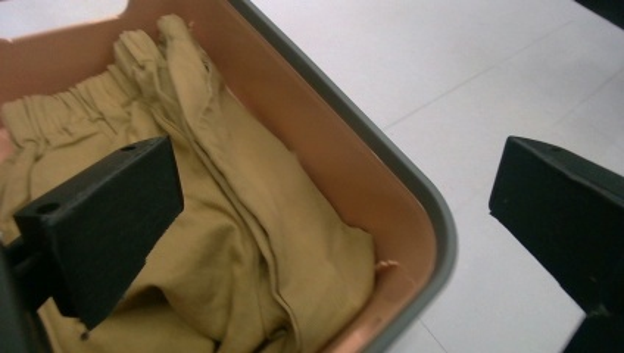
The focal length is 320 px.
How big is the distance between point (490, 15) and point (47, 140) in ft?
1.66

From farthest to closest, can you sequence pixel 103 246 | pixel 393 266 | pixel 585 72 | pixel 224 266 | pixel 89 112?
pixel 585 72
pixel 89 112
pixel 393 266
pixel 224 266
pixel 103 246

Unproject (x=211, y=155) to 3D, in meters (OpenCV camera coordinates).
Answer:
(-0.054, -0.012, 0.171)

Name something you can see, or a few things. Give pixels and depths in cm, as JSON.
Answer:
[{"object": "garment", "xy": [243, 221], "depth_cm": 16.1}]

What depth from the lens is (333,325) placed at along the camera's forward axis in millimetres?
151

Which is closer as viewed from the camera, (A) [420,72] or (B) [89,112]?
(B) [89,112]

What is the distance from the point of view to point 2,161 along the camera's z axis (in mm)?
201

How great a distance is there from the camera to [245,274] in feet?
0.49

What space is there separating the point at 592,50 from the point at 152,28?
1.748ft

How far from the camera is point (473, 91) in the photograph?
0.34 metres

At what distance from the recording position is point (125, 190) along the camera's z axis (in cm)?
6.7

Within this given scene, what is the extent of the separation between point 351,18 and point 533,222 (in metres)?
0.35

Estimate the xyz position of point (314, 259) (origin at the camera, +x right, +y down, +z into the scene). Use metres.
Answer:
(0.001, 0.044, 0.171)

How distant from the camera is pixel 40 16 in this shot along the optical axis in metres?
0.28

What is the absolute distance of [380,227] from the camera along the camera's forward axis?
19.0 centimetres

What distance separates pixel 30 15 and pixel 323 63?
261 mm

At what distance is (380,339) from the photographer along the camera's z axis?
0.11 meters

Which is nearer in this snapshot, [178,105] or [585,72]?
[178,105]
